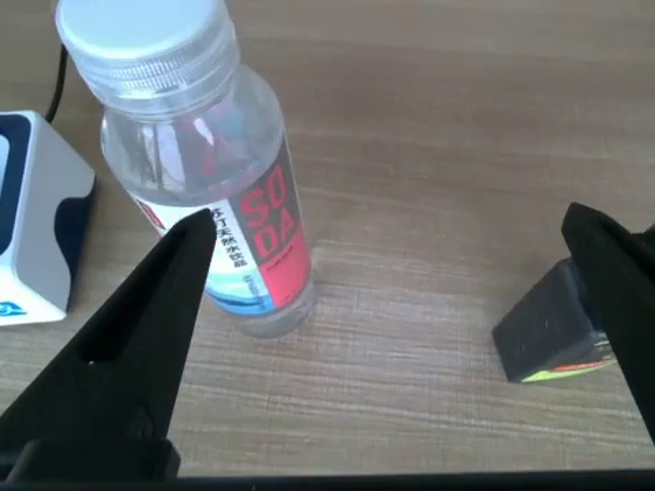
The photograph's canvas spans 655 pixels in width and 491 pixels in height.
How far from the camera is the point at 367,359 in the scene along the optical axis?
0.255 meters

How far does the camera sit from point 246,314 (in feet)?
0.714

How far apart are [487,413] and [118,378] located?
0.219 m

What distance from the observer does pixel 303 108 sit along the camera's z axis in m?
0.331

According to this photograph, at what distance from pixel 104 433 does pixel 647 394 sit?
0.095 metres

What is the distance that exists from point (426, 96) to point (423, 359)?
0.639 ft

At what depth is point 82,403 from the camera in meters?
0.068

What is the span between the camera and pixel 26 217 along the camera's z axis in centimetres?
23.9

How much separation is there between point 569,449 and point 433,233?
143 mm

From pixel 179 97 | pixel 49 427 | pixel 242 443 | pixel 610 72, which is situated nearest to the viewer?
pixel 49 427

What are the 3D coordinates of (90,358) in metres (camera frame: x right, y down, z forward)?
(-0.040, 0.019, 0.077)

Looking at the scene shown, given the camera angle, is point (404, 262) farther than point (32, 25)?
No

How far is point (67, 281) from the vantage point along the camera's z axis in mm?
268

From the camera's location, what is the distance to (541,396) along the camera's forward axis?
0.243 metres

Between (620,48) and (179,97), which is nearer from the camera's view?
(179,97)

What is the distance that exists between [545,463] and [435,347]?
0.268ft

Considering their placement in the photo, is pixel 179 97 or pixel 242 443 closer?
pixel 179 97

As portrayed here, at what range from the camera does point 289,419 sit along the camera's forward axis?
0.798ft

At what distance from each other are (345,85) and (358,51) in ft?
0.121

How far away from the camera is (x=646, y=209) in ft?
0.924

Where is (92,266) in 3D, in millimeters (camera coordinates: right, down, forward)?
(-149, 13, 286)

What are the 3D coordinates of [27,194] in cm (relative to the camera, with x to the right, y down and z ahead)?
(-15.9, -2.7, 24.2)

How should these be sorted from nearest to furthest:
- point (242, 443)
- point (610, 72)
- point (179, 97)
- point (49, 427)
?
point (49, 427) < point (179, 97) < point (242, 443) < point (610, 72)
